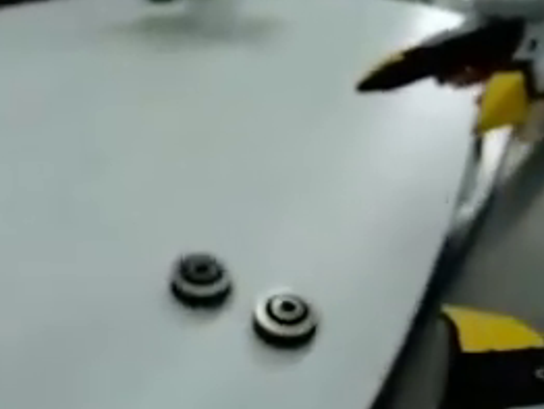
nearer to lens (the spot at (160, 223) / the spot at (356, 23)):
the spot at (160, 223)
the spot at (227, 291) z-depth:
0.305 meters
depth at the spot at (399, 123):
0.620 meters
